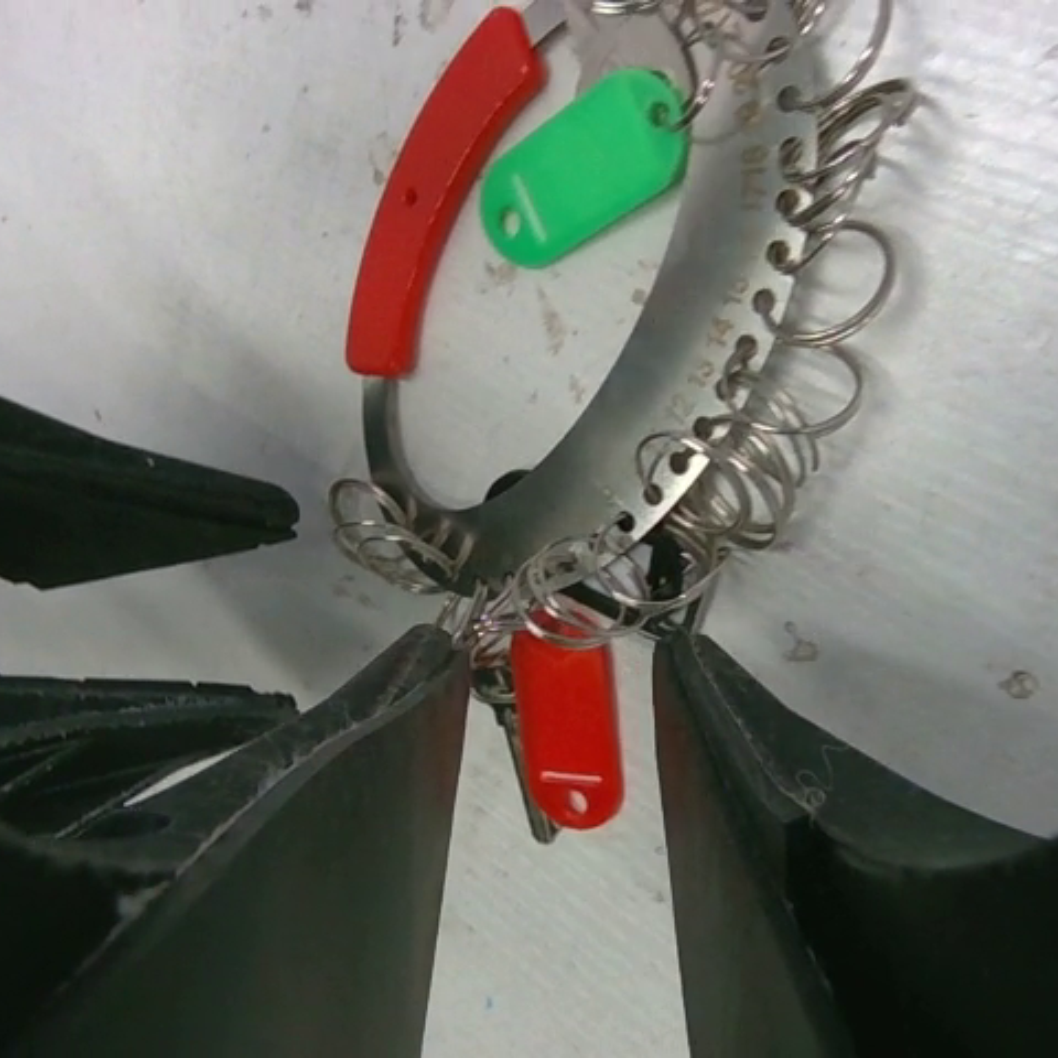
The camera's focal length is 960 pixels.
width of the green key at pixel [591, 166] in scene: 2.3 centimeters.
depth reading for the red-headed key at pixel [565, 710]: 20.1 centimeters.
depth reading for the green key at pixel [591, 166]: 17.5 centimeters.
estimated 3D distance, the green key at pixel [591, 166] to the red-headed key at pixel [565, 710]: 10.8 centimeters.
